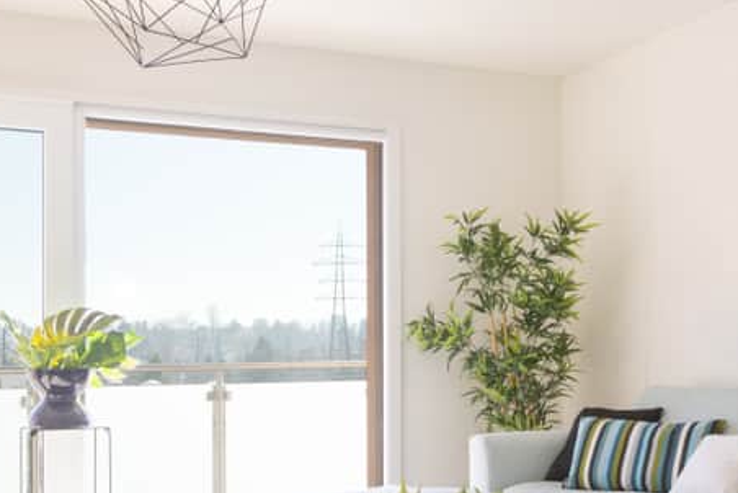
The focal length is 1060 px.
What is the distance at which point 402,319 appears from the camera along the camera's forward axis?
18.0 ft

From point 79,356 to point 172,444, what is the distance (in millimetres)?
1293

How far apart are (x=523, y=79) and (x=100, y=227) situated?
2396 mm

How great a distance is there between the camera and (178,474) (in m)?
5.49

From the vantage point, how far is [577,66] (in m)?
5.77

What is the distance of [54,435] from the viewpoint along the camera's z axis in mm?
4693

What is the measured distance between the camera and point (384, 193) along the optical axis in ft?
18.2

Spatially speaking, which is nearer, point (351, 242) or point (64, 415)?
point (64, 415)

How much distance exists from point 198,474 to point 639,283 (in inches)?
97.6

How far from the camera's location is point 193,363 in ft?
18.2

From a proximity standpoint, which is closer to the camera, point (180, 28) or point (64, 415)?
point (64, 415)

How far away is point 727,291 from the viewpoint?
4.67 meters

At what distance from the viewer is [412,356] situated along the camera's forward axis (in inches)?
216

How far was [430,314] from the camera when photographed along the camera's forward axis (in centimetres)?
544

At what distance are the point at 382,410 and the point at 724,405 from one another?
6.23 ft

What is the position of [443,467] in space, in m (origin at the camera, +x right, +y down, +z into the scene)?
(0.39, 1.17, 5.51)

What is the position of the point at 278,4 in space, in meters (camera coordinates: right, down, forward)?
(-0.38, -1.04, 4.75)

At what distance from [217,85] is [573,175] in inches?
78.4

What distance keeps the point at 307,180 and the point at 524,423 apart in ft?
5.60

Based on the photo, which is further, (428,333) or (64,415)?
(428,333)

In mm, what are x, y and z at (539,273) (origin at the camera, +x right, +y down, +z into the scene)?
(890, 143, 5489)
